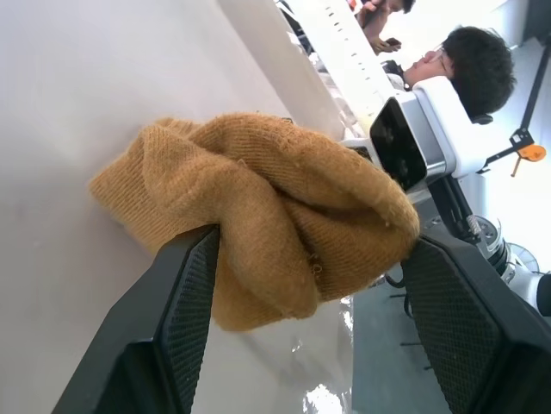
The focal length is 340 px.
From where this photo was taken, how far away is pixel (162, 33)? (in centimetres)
22.4

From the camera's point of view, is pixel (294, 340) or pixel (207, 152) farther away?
pixel (294, 340)

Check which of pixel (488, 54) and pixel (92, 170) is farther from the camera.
pixel (488, 54)

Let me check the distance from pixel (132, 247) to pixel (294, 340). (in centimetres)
11.3

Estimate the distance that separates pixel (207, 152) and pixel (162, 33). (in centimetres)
15.9

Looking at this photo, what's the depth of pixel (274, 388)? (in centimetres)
16.4

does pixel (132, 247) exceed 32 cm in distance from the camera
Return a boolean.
False

